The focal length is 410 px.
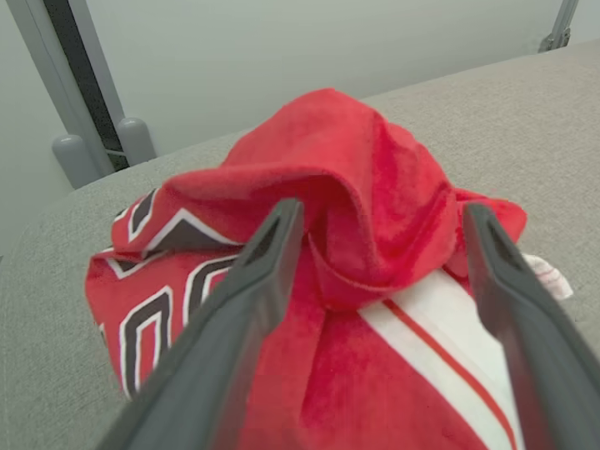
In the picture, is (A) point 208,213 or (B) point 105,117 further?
(B) point 105,117

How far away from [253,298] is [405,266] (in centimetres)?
6.0

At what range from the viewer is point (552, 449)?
0.173ft

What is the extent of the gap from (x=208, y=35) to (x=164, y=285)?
538 millimetres

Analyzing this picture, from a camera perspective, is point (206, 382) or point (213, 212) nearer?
point (206, 382)

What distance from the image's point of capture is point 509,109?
40.1 centimetres

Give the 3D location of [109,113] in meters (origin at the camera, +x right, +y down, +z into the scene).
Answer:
(-0.266, -0.159, 0.622)

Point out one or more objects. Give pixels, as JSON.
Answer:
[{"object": "clothing", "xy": [363, 179]}]

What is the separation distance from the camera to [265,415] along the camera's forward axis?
0.115 m

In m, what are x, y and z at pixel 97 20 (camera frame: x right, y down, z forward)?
(-0.249, -0.254, 0.533)

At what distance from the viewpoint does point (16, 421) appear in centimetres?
24.9

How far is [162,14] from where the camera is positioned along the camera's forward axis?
55.8 centimetres

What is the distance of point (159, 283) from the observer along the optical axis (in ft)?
0.525

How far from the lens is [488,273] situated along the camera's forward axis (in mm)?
77

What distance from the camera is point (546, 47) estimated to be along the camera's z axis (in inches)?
38.71

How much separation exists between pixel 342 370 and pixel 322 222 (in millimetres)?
46

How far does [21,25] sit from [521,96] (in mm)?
584

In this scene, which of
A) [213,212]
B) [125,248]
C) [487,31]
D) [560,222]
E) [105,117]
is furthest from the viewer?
[487,31]
